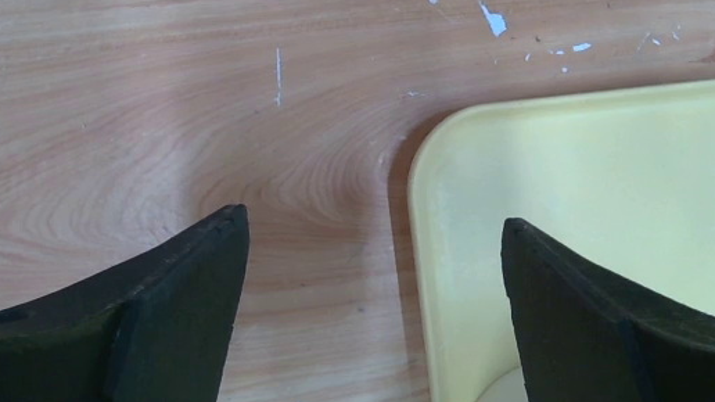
1. Looking at this frame, how far are the fingertips from the yellow rectangular tray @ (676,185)? Measure in cm. Reply in plain English.
The yellow rectangular tray is 17 cm away.
